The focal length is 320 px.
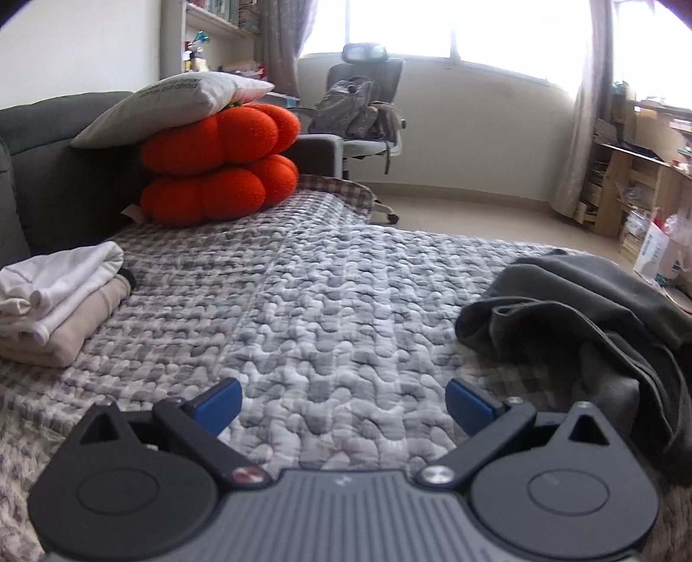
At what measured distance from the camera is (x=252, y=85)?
24.49 inches

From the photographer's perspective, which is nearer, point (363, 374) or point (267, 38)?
point (363, 374)

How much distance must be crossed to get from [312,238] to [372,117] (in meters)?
1.380

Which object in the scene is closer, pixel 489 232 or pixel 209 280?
pixel 209 280

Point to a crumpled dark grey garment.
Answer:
(583, 311)

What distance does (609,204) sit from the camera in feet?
5.720

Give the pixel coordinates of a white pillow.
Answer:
[173,100]

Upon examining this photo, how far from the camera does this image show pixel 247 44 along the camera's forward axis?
163.6 cm

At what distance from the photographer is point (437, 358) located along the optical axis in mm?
254

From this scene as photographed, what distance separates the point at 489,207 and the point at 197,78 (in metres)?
2.222

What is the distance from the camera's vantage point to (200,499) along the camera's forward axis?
0.169ft

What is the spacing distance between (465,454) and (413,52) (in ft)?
8.412

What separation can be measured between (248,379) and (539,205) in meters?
2.721

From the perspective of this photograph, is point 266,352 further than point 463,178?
No

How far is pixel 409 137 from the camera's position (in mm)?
2122

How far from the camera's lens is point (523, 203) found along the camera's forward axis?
221.6 cm

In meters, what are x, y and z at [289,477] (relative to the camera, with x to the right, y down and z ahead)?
(-0.011, 0.037, 0.062)

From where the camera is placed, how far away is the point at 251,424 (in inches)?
7.64

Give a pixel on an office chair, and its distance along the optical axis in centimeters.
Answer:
(390,76), 148.0 centimeters

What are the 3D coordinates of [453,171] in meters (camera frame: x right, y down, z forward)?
(0.837, -1.013, 2.215)
